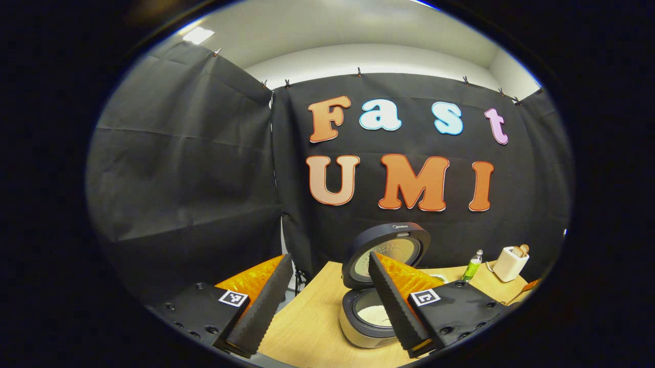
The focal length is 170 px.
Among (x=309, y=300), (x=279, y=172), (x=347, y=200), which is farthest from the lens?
(x=279, y=172)

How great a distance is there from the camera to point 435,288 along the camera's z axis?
0.065m

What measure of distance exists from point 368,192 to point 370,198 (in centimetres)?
3.8

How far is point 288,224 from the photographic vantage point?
102.6cm

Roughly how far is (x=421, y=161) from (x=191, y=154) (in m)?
1.058

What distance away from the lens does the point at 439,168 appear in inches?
27.41

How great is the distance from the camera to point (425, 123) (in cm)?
71.8

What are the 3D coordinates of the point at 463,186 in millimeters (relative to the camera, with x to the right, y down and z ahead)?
(706, 8, 650)

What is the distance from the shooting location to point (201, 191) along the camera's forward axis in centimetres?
52.5

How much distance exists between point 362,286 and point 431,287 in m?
0.368

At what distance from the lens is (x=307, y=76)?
93.3 centimetres

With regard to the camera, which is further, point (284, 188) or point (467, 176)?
point (284, 188)

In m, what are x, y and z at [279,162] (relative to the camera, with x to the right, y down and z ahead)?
(-0.315, -0.167, 0.994)

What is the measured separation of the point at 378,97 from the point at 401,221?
801 mm

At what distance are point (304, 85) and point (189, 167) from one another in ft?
3.057

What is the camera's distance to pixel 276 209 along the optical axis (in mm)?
966

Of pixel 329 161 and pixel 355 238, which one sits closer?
pixel 355 238

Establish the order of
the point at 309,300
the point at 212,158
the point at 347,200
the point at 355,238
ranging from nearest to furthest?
the point at 355,238, the point at 309,300, the point at 212,158, the point at 347,200

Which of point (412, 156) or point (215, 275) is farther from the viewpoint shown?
point (412, 156)

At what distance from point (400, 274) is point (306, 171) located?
0.914m

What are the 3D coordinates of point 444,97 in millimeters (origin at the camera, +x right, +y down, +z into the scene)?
(694, -601, 658)

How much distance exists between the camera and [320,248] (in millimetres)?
1012

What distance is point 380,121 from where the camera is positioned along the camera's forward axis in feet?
2.637
